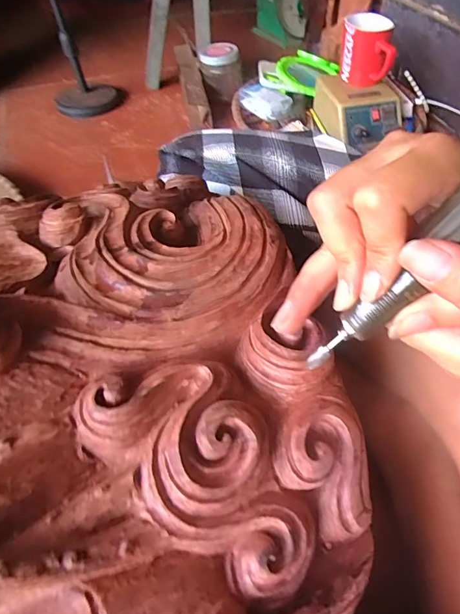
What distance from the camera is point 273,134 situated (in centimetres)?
40.7

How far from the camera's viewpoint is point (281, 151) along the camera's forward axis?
0.376 m

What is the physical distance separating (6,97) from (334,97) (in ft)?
1.929

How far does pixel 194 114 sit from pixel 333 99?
0.779 ft

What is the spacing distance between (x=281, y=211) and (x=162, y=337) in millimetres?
195

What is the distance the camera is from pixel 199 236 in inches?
10.01

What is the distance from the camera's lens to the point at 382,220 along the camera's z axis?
0.140 m

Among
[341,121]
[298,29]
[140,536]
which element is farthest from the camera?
[298,29]

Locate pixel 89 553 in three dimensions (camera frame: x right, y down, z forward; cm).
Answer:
(-4.4, 7.9, 15.9)

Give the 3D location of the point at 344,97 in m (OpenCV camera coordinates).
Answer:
(0.185, -0.340, 0.616)

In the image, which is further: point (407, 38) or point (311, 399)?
point (407, 38)

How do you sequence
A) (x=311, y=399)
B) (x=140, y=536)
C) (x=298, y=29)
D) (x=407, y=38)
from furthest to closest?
(x=298, y=29) → (x=407, y=38) → (x=311, y=399) → (x=140, y=536)

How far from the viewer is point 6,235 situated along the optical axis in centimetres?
25.3

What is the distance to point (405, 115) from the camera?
648mm

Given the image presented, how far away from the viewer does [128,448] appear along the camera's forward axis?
182 millimetres

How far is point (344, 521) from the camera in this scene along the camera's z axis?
0.194 metres

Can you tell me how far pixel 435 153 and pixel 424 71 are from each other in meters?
0.677

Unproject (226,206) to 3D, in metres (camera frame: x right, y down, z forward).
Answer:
(-0.001, -0.065, 0.260)

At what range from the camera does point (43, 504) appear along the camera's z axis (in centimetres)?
17.1

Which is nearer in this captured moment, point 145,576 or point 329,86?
point 145,576

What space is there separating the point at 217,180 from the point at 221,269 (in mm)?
183

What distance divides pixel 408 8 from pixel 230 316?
0.798 metres

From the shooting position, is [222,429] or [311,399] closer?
[222,429]
